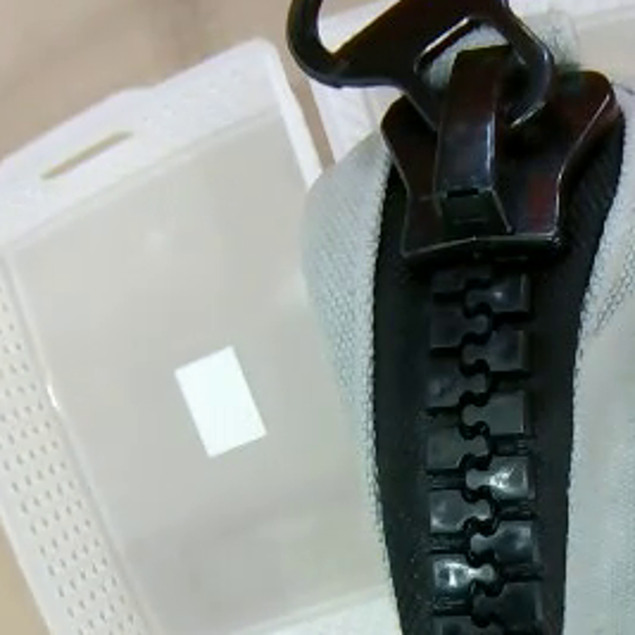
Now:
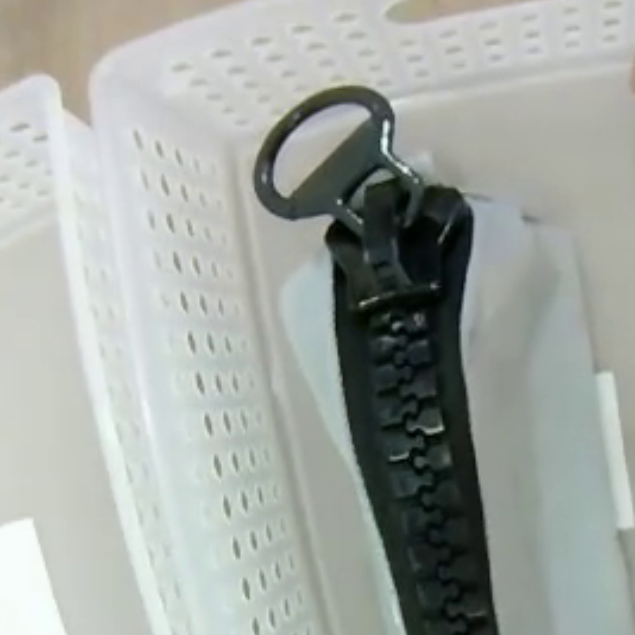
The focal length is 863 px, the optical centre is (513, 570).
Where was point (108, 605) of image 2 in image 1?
[297, 400]
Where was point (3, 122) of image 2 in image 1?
[227, 71]
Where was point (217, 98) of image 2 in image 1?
hidden
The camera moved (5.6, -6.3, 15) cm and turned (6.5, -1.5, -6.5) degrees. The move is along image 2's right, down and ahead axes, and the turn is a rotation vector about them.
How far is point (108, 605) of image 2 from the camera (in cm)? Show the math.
In image 1: (297, 400)
Lens distortion: too large to triangulate
Estimated depth ≈ 29.1 cm
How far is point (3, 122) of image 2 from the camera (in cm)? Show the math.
In image 1: (227, 71)
Lens distortion: too large to triangulate
Estimated depth ≈ 19.6 cm
